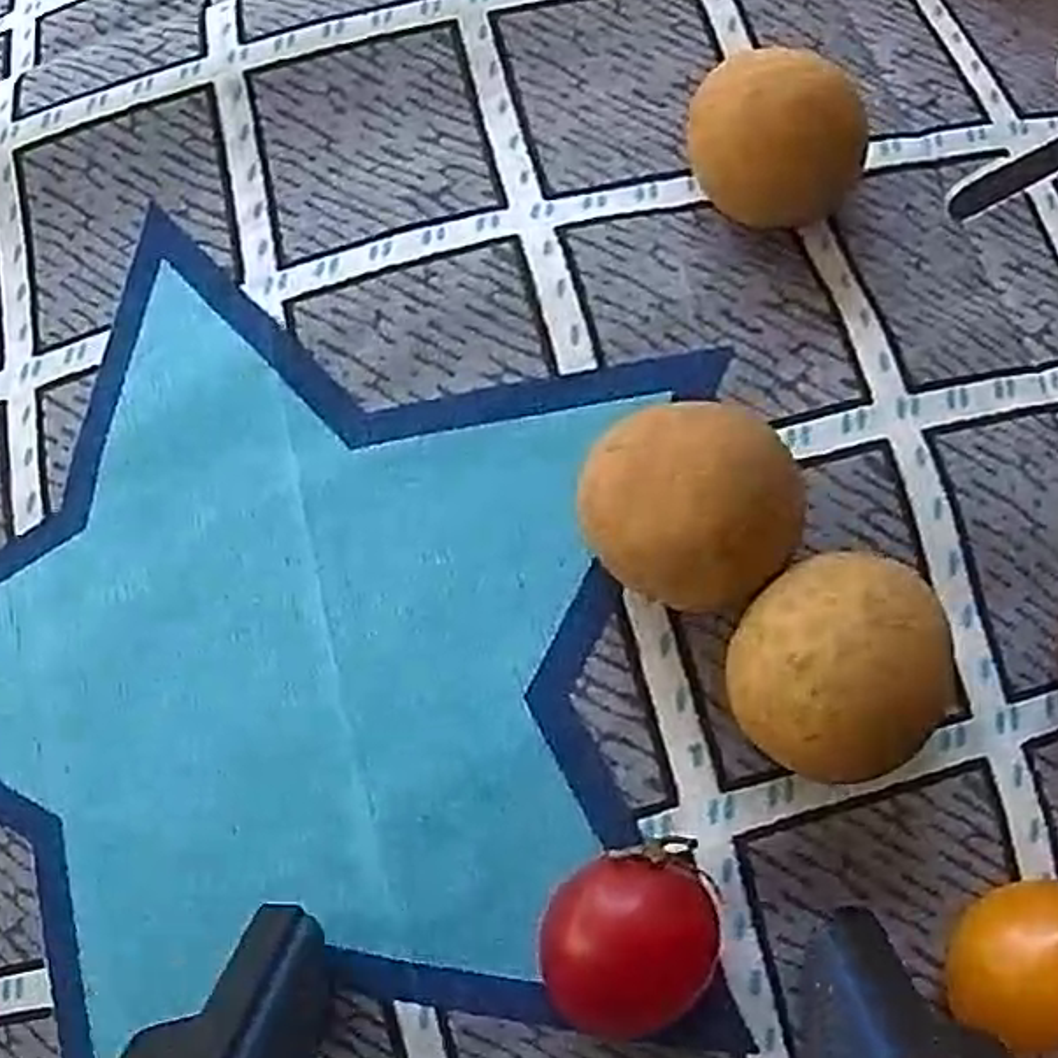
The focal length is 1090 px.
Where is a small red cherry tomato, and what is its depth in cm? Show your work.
Position in the image: (632, 936)
Opposite edges: (540, 963), (719, 925)
Size in the image = √((719 − 540)² + (963 − 925)²) = 183 px
Physical size ≈ 2.0 cm
Depth = focal length × physical size / size in the image = 1090 × 2.0 / 183 = 11.9 cm
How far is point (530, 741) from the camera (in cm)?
13.2
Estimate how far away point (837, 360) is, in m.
0.14
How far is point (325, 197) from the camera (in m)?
0.15
